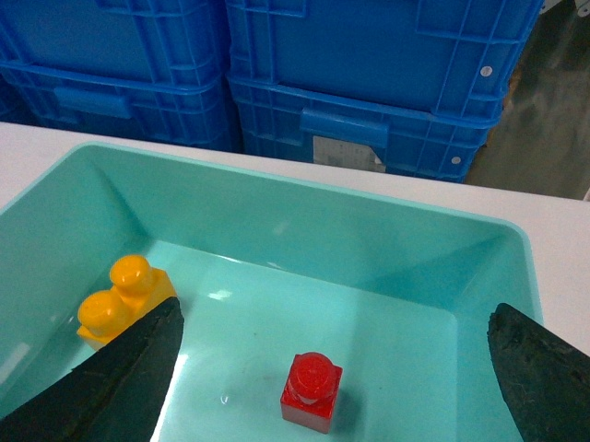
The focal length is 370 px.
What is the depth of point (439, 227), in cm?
23.7
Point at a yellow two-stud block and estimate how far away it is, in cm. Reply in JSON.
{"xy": [121, 298], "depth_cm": 24.8}
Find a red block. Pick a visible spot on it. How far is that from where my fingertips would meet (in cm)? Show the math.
Where the fingertips would meet: pixel (335, 312), depth ~ 10.1 cm
Red block: pixel (312, 393), depth ~ 20.1 cm
Ahead = object depth - fingertip depth = 20.1 - 10.1 = 10.0 cm
Right of the fingertips ~ -0.3 cm
Down from the fingertips ~ 6.7 cm
Total distance = sqrt(ahead**2 + right**2 + down**2) = sqrt(10.0**2 + (-0.3)**2 + 6.7**2) = 12.0 cm
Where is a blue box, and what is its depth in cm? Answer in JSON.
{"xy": [267, 120], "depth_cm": 47.2}
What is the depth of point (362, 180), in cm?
40.6
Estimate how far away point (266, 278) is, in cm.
31.6
